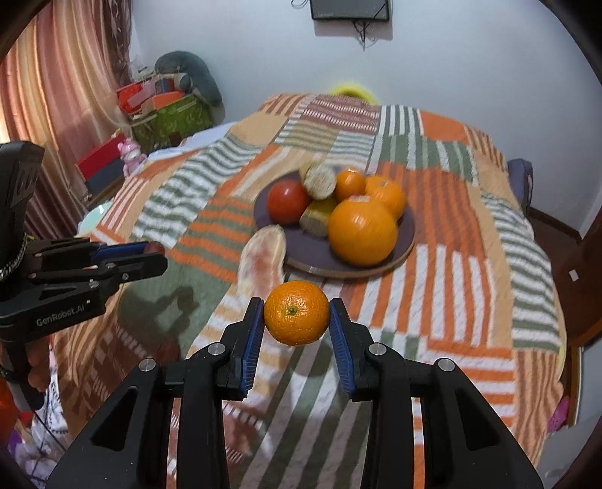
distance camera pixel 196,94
122.0 cm

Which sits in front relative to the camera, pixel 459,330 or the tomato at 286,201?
Pixel 459,330

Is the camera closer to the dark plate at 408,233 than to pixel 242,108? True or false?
True

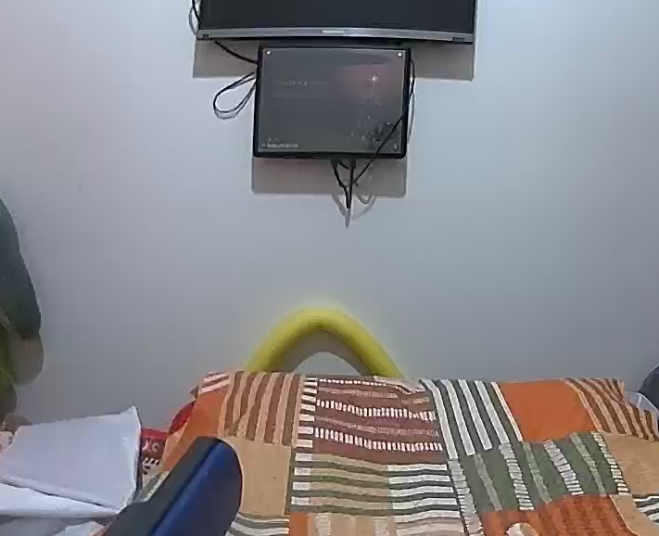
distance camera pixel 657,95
142.6 cm

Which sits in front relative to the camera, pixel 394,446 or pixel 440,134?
Pixel 394,446

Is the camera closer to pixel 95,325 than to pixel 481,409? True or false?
False

